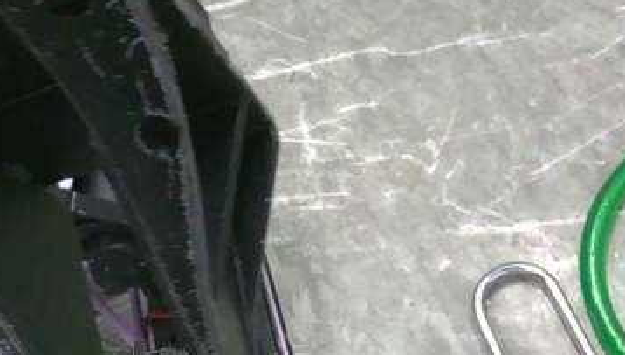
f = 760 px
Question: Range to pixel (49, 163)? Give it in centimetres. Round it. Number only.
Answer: 19

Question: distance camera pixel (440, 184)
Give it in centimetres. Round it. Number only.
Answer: 48

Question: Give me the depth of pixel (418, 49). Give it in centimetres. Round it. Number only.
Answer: 54

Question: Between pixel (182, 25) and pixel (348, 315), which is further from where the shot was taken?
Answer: pixel (348, 315)

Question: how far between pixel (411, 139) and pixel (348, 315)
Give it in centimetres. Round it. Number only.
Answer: 12

